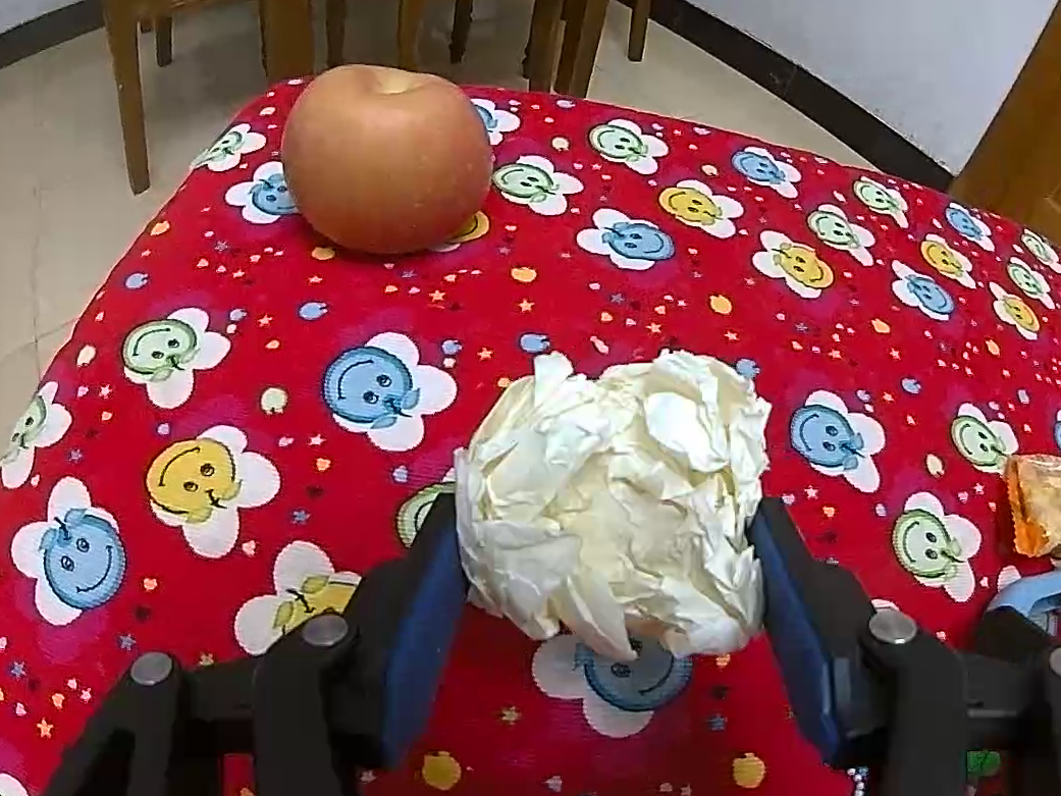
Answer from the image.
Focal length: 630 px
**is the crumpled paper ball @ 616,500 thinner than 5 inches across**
yes

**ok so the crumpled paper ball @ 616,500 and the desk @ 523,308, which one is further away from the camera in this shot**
the desk

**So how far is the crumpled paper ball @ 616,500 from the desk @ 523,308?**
12.1 centimeters

